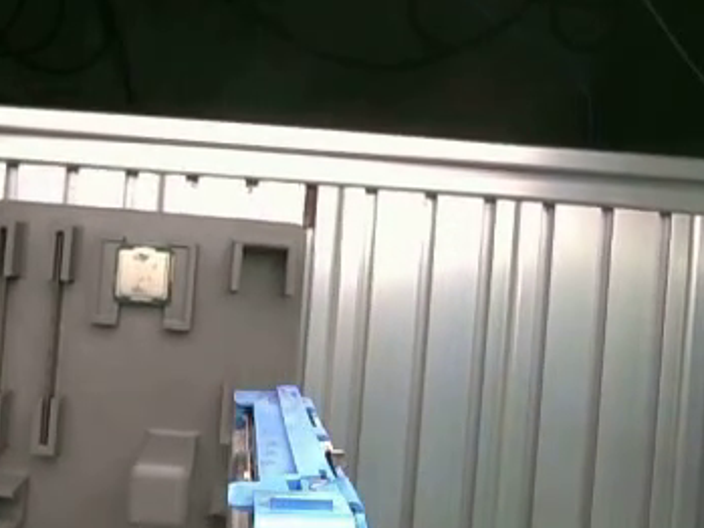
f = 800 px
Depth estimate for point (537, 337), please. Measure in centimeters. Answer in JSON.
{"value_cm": 55.4}
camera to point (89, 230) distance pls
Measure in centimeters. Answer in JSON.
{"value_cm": 49.7}
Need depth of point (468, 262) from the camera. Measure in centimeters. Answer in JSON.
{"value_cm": 54.9}
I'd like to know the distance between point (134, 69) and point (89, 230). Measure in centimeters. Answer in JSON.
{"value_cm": 90.5}
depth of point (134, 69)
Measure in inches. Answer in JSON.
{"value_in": 52.1}
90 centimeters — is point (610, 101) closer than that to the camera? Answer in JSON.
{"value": false}
